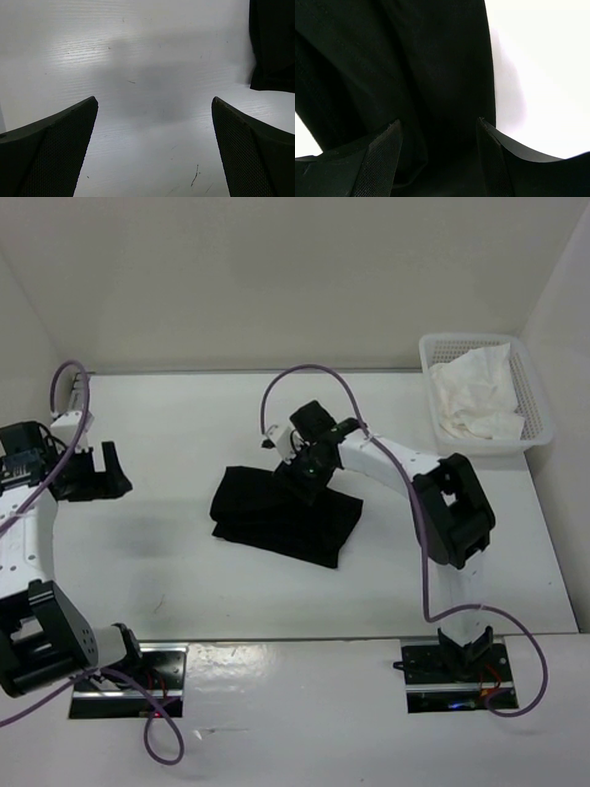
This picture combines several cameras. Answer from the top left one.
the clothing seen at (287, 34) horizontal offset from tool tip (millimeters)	right by 216
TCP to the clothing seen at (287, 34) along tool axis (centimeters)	18.4
